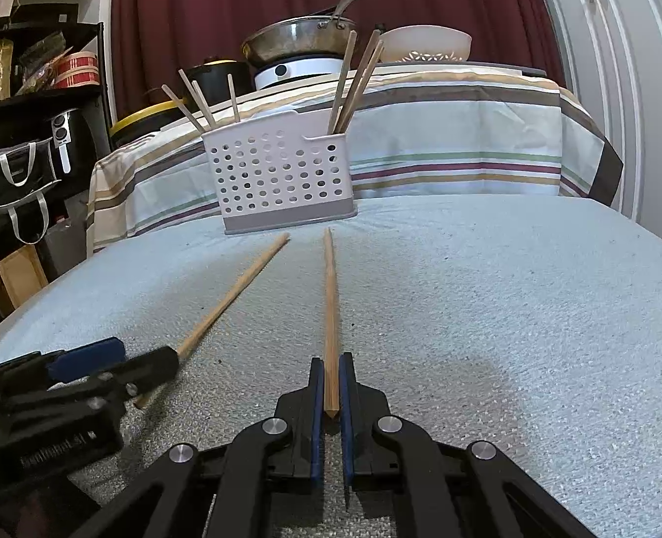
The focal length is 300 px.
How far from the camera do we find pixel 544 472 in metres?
0.06

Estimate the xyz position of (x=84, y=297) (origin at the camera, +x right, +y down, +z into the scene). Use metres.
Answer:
(-0.307, 0.028, 0.282)

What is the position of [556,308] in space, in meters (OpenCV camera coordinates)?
(0.133, 0.020, 0.139)

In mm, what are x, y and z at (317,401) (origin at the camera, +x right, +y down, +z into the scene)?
(-4, 42, 89)

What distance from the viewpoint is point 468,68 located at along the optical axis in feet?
1.39

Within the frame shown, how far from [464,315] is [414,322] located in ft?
0.10

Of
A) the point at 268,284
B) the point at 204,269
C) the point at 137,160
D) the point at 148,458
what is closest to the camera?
the point at 148,458

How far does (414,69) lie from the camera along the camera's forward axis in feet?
1.60

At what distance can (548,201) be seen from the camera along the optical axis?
0.34 m

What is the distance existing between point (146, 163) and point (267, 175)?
47.8cm

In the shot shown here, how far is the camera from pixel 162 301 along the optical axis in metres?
0.23

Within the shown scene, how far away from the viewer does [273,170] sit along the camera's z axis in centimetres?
35.3

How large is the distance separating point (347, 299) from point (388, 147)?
1.313 feet

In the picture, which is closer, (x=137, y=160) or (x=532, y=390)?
(x=532, y=390)

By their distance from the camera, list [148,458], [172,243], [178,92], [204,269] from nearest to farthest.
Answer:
[148,458] < [204,269] < [172,243] < [178,92]

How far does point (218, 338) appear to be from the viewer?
16.9 cm

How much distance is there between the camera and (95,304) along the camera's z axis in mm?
254

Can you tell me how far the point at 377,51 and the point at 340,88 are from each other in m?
0.08

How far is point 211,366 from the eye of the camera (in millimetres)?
146

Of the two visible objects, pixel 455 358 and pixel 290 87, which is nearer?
pixel 455 358

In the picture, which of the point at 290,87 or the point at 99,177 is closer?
the point at 290,87

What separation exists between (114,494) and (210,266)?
236 millimetres

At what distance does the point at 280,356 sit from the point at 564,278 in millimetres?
194
